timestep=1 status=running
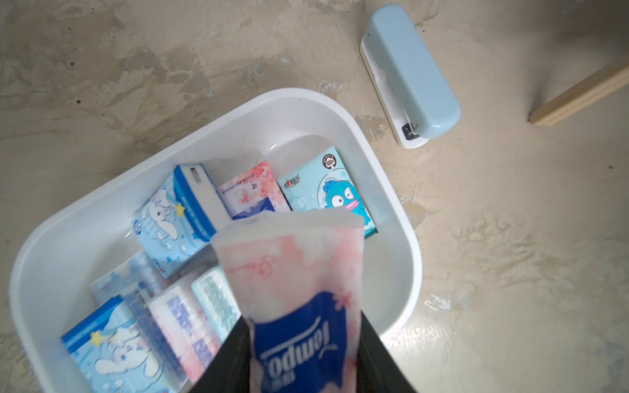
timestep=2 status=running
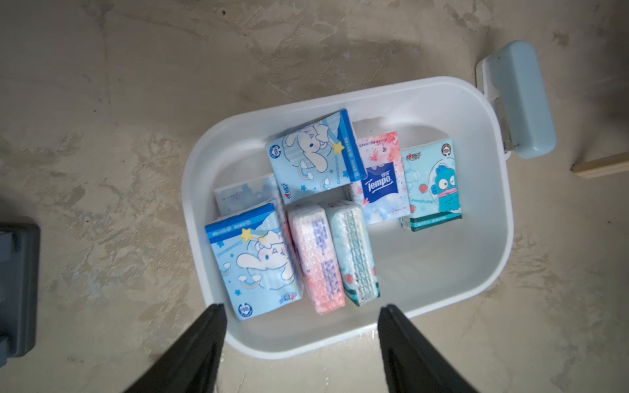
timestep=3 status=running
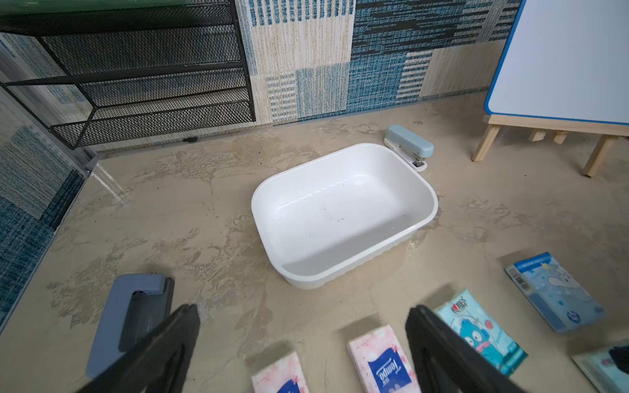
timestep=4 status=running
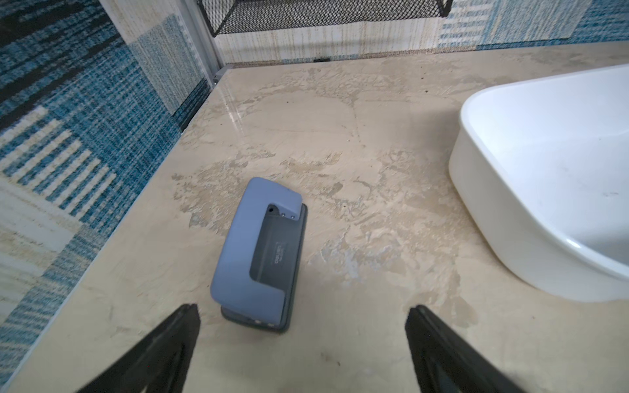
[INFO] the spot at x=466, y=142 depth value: 172 millimeters
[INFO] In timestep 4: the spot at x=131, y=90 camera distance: 317 millimeters
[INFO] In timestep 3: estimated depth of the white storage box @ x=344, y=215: 358 millimeters
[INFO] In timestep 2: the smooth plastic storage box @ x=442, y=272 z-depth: 196 millimeters
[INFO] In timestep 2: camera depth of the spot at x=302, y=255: 169 millimeters
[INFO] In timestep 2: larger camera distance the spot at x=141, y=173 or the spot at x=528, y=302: the spot at x=528, y=302
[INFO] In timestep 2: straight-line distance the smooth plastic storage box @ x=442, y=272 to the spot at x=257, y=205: 172 millimeters
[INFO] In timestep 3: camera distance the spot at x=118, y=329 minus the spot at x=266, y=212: -113 millimeters
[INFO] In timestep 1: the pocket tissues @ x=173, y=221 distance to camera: 153 millimeters
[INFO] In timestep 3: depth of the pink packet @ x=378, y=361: 220 millimeters
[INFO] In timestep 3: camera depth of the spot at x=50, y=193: 434 millimeters
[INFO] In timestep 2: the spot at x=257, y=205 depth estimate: 178 millimeters
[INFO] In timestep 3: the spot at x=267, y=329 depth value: 267 millimeters
